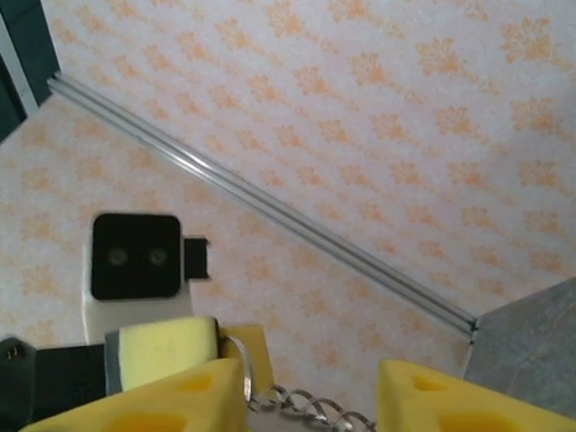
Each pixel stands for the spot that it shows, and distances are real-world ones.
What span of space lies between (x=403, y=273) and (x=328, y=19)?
1.809 feet

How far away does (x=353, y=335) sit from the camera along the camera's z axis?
930 mm

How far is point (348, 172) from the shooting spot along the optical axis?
2.594ft

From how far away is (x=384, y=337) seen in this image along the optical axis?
941mm

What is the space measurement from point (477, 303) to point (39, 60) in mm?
2821

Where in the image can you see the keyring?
(309, 412)

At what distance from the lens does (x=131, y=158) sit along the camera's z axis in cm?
96.8

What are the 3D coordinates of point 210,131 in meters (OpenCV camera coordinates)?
(-0.138, -0.153, 0.889)

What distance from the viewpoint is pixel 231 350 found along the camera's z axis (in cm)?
15.3

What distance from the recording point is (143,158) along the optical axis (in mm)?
974

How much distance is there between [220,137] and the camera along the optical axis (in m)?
0.893

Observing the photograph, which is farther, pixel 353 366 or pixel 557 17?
pixel 353 366

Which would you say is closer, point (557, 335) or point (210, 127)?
point (557, 335)

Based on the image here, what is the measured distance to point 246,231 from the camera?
96.2 cm

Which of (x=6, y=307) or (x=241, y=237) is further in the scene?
(x=241, y=237)

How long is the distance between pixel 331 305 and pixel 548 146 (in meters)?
0.510

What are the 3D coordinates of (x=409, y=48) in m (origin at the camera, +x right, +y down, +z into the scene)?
(0.138, -0.189, 0.545)

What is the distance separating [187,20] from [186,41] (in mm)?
39
